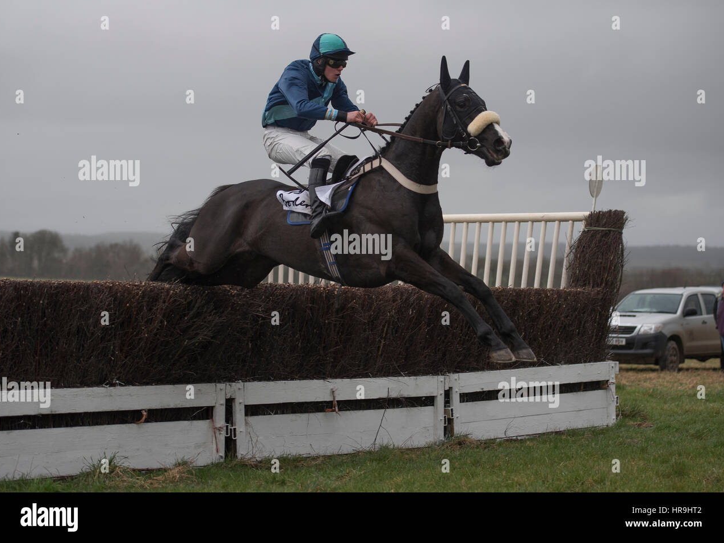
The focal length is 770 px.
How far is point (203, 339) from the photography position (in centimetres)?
625

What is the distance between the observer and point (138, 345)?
6018 mm

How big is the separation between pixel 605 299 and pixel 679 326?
26.7 ft

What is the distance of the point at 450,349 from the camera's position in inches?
306

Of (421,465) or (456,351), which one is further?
(456,351)

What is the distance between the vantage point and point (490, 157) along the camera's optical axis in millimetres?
5442

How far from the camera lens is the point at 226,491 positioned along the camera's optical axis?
17.7 feet

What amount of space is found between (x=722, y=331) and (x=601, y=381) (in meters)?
7.18

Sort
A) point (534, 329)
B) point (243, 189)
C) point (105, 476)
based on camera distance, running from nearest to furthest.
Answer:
point (105, 476) → point (243, 189) → point (534, 329)

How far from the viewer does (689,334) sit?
54.6 ft

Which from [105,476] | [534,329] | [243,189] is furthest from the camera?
[534,329]

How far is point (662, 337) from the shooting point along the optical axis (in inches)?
627

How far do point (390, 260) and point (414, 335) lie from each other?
1978 mm

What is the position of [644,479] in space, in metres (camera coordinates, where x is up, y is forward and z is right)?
(-1.54, 5.71, 2.08)

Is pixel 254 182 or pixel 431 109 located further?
pixel 254 182

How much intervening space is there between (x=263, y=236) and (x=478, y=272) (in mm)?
4681

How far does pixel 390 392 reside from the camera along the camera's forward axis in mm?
7137

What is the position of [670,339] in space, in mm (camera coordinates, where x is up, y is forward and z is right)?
(-1440, 16398, 6558)

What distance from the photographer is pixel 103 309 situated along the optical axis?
5818mm

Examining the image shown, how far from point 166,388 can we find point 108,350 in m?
0.55

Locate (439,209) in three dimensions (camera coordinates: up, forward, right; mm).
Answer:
(475, 5954, 600)

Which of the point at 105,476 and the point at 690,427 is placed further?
the point at 690,427
